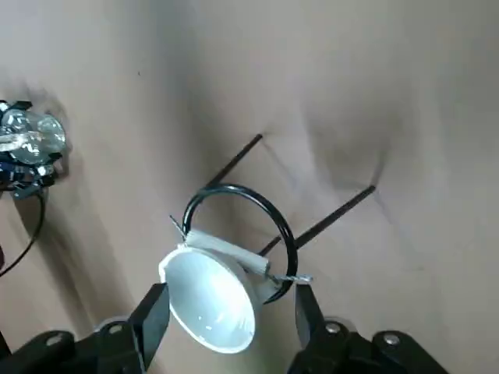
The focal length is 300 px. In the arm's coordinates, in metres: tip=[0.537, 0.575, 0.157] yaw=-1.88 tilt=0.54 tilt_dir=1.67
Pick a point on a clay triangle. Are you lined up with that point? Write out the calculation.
Clay triangle: pixel (227, 248)
Going straight down, the gripper lands at: (243, 283)
Gap right in the picture ≈ -0.019 m
Gap up in the picture ≈ 0.010 m
Picture right, in the arm's axes = (cos(yaw), sin(yaw)) = (cos(-1.88), sin(-1.88)) = (-0.304, -0.953)
Picture up, in the arm's axes = (-sin(yaw), cos(yaw)) = (0.953, -0.304)
Move = gap right × picture right + gap up × picture up = -0.019 × (-0.304, -0.953) + 0.010 × (0.953, -0.304) = (0.015, 0.015) m
Target = tip + move = (0.537, 0.575) + (0.015, 0.015) = (0.552, 0.590) m
Distance to move = √(0.015² + 0.015²) = 0.021 m
Lined up (within 0.02 m)? 0.021 ≥ 0.02, so no
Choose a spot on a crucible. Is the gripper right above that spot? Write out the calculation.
Crucible: pixel (209, 302)
Going straight down, the gripper lands at: (243, 283)
Gap right in the picture ≈ -0.024 m
Gap up in the picture ≈ -0.021 m
Picture right, in the arm's axes = (cos(yaw), sin(yaw)) = (cos(-1.88), sin(-1.88)) = (-0.304, -0.953)
Picture up, in the arm's axes = (-sin(yaw), cos(yaw)) = (0.953, -0.304)
Move = gap right × picture right + gap up × picture up = -0.024 × (-0.304, -0.953) + (-0.021) × (0.953, -0.304) = (-0.013, 0.029) m
Target = tip + move = (0.537, 0.575) + (-0.013, 0.029) = (0.524, 0.604) m
Distance to move = √((-0.013)² + 0.029²) = 0.032 m
Lined up (within 0.02 m)? 0.032 ≥ 0.02, so no
